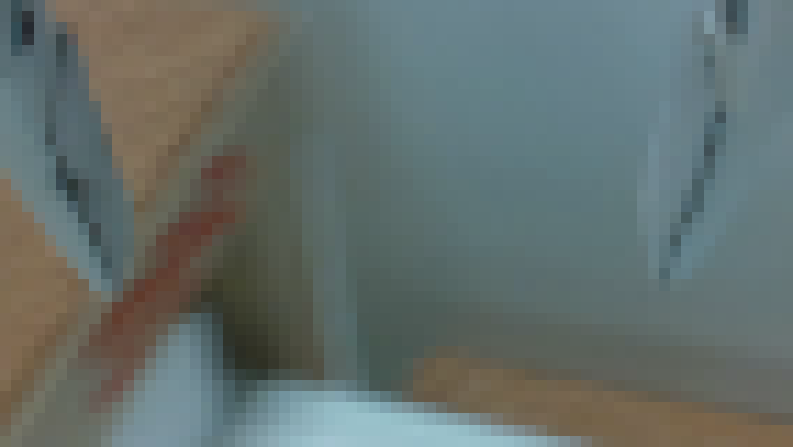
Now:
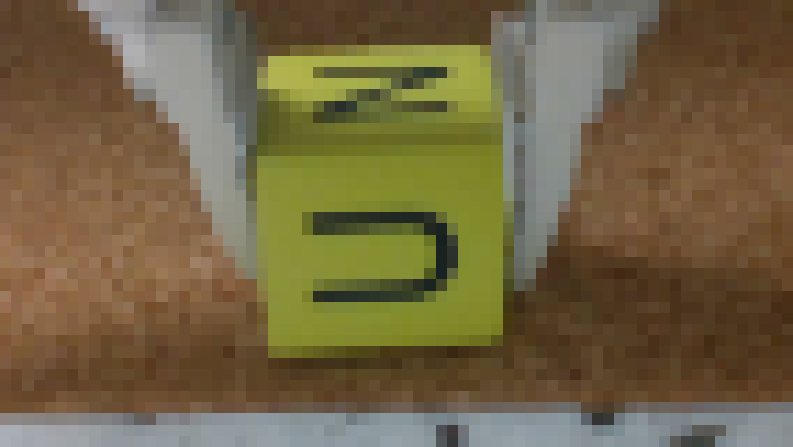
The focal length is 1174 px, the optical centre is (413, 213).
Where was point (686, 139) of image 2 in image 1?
out of view
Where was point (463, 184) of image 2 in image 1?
out of view
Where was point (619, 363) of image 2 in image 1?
out of view
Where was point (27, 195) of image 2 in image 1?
out of view
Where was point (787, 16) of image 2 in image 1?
out of view
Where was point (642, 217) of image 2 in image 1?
out of view
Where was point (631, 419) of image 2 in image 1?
out of view
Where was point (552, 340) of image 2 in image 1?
out of view
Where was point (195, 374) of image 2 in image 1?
out of view
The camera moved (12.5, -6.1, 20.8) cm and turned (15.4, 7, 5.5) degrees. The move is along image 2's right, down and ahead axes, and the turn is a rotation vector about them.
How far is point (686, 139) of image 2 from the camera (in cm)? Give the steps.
Match in image 1: out of view, so can't triangulate
Estimated depth ≈ 22.9 cm
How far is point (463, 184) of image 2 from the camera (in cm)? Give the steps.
Match in image 1: out of view, so can't triangulate
Estimated depth ≈ 16.8 cm
